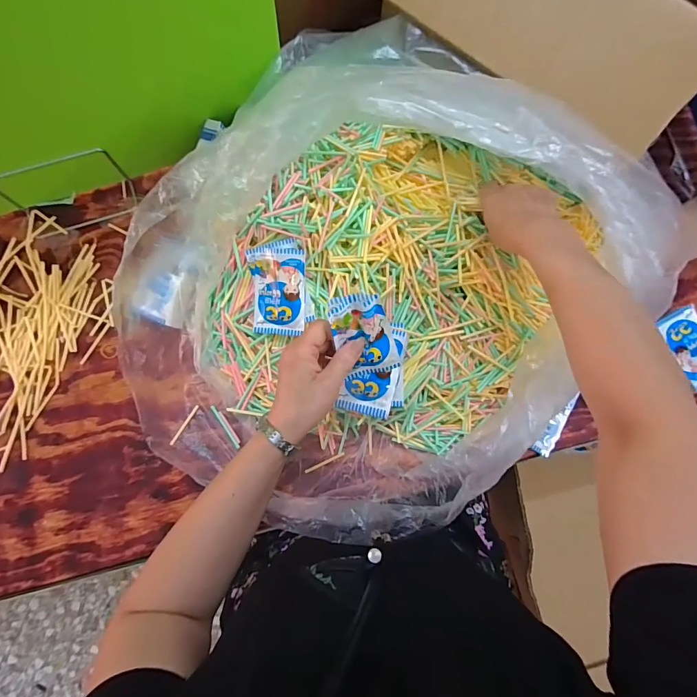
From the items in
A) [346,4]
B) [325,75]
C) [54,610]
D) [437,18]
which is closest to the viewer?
[325,75]

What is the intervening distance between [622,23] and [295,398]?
1.514 feet

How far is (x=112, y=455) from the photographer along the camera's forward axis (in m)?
0.520

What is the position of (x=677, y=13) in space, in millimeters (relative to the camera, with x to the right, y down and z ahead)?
(296, -301, 356)

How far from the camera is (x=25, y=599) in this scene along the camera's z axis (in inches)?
41.29

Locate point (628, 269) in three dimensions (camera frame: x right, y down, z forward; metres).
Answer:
(0.251, -0.070, 0.353)

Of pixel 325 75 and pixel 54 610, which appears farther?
pixel 54 610

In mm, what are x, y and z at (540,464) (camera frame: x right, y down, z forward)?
(433, 261, 887)

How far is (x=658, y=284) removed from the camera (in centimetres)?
33.7

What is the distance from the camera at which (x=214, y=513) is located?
35.5cm

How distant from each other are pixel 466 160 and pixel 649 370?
0.364 m

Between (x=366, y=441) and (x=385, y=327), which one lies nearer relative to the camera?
(x=385, y=327)

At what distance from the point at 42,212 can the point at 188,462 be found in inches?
15.93

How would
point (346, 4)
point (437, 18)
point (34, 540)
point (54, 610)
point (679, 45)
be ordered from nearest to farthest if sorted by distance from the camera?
1. point (679, 45)
2. point (437, 18)
3. point (34, 540)
4. point (346, 4)
5. point (54, 610)

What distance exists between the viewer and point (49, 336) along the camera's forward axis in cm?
52.9

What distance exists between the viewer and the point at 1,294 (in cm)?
53.7

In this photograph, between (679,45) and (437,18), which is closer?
(679,45)

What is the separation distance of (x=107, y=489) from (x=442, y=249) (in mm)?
524

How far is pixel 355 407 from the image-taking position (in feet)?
1.586

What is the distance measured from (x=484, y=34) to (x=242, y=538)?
552 mm

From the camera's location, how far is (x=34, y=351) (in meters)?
0.523

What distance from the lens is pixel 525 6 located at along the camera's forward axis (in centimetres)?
38.7

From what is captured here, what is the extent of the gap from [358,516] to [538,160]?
369 millimetres
